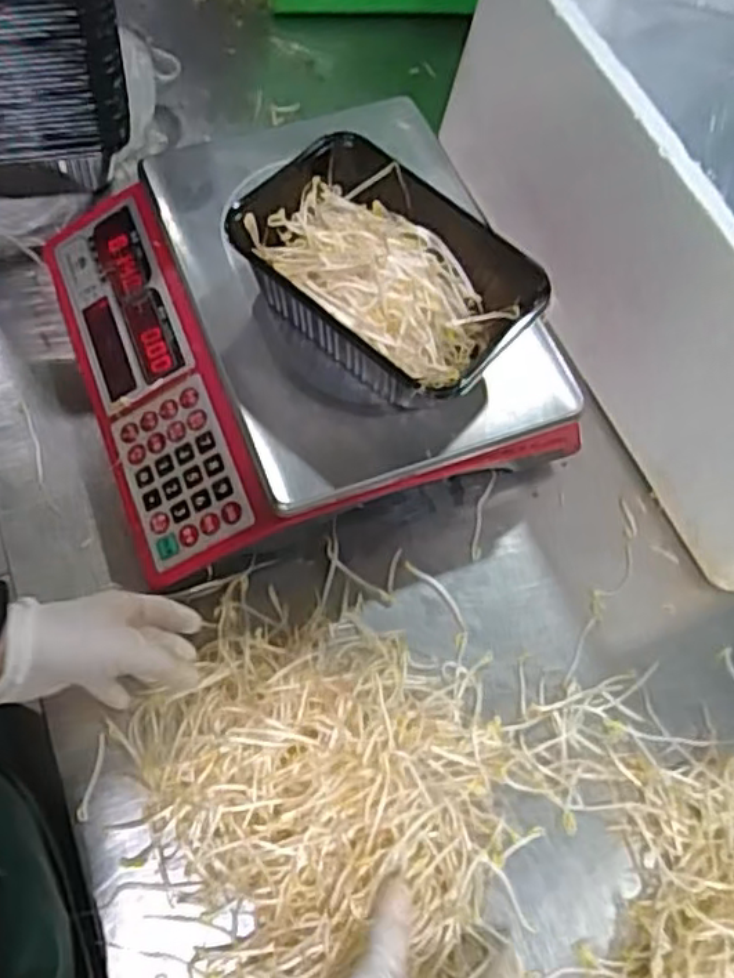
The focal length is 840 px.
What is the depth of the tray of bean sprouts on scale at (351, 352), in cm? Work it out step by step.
Opposite edges: (247, 190), (480, 377)
True size ≈ 19.1 cm
Size in pixels = √((480 - 247)² + (377 - 190)²) = 299 px
Distance from the camera = focal length × true size / size in pixels = 840 × 19.1 / 299 = 53.7 cm
